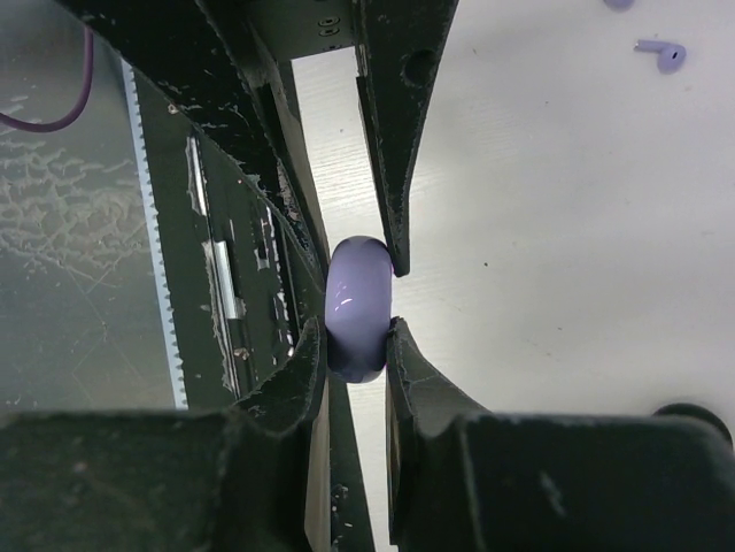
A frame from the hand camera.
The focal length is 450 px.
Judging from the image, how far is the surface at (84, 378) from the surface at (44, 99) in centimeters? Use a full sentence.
The distance separating the surface at (84, 378) and the surface at (44, 99) is roughly 28.4 cm.

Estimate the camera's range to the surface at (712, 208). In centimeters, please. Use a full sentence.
The z-distance from the camera to the surface at (712, 208) is 30.1 cm.

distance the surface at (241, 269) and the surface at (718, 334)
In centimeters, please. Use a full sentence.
Between the surface at (241, 269) and the surface at (718, 334), the distance is 36.4 cm.

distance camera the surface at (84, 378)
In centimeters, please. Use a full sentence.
The surface at (84, 378) sits 43.9 cm from the camera.

